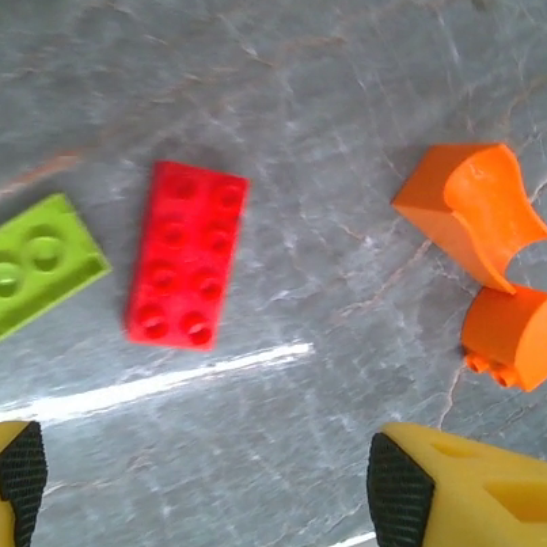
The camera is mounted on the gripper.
<question>If the photo is rotated 180 degrees, on which side of the red brick at (189, 253) does the lime rectangular brick at (0, 278) appear, left or right?</question>
<answer>Right.</answer>
<question>If the red brick at (189, 253) shifted slightly left in the frame, would the horizontal distance between the red brick at (189, 253) and the lime rectangular brick at (0, 278) shrink?</question>
<answer>Yes.</answer>
